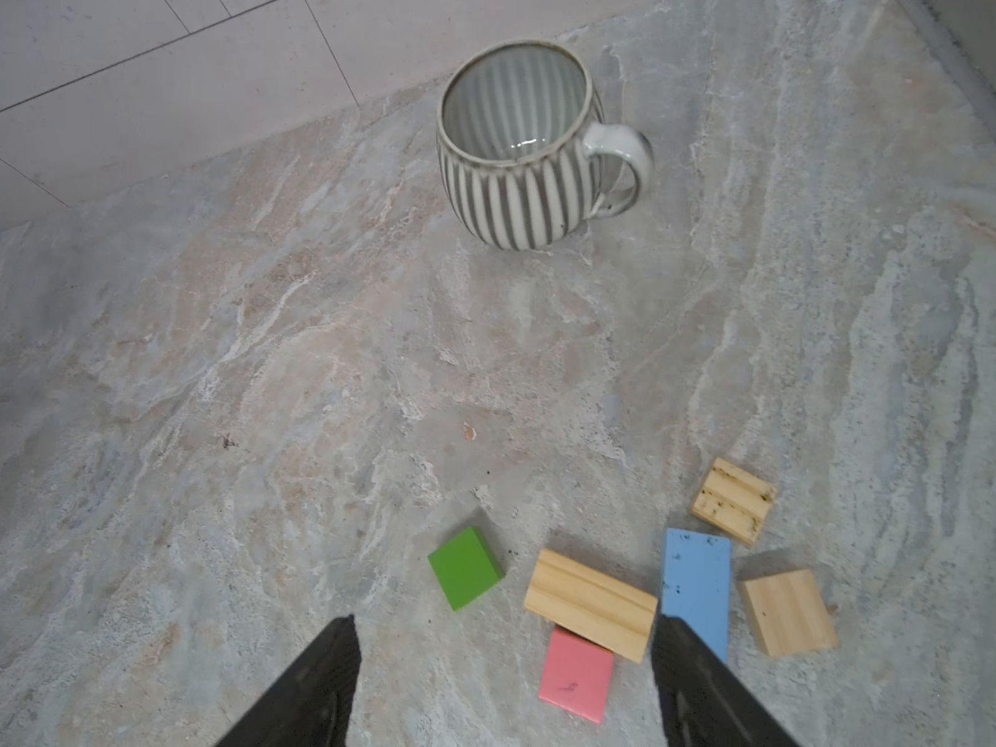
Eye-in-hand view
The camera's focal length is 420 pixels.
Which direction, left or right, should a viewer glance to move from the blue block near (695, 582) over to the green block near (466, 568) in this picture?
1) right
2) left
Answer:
2
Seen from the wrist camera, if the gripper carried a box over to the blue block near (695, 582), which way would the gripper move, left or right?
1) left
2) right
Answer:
2
